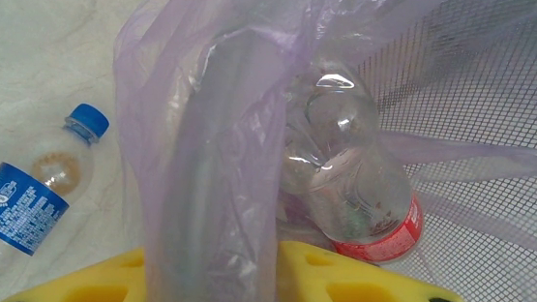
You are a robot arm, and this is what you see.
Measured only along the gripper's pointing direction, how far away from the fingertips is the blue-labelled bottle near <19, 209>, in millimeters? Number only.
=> 128
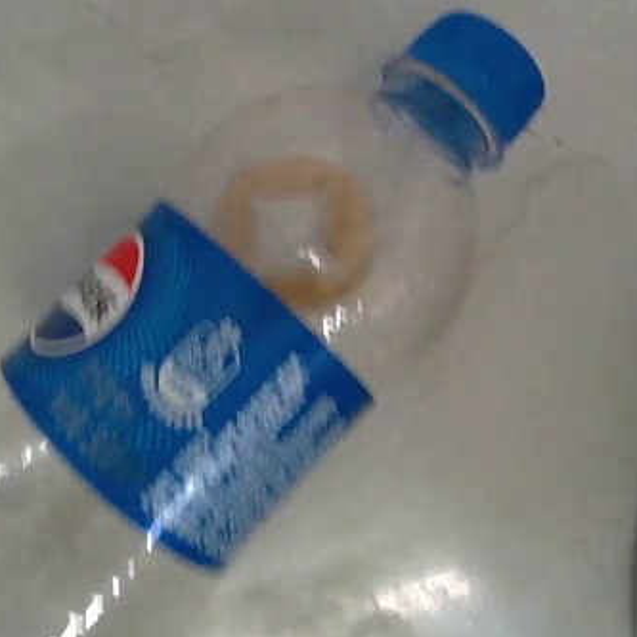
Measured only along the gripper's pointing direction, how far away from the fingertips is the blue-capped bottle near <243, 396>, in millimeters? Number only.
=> 27
